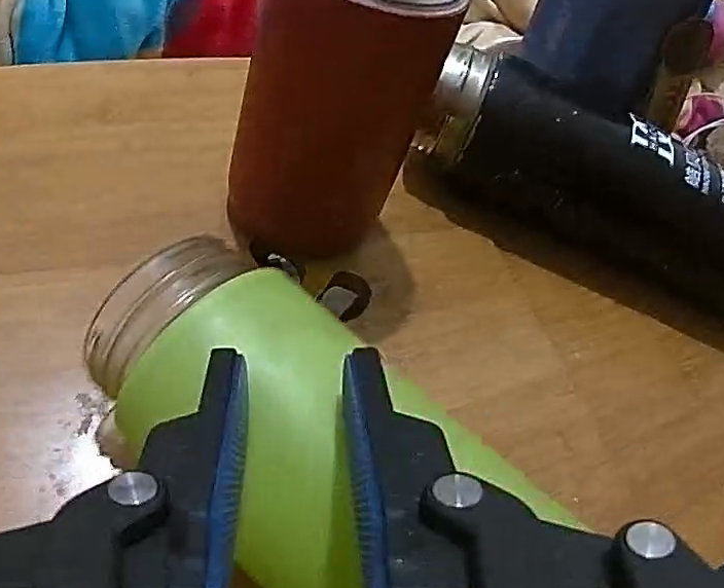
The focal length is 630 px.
camera range to the surface at (x=27, y=40) ... 377 millimeters.
camera range to the surface at (x=438, y=323) ... 238 millimeters.
camera range to the surface at (x=386, y=326) ... 230 millimeters.
camera range to the surface at (x=407, y=547) ... 79 millimeters.
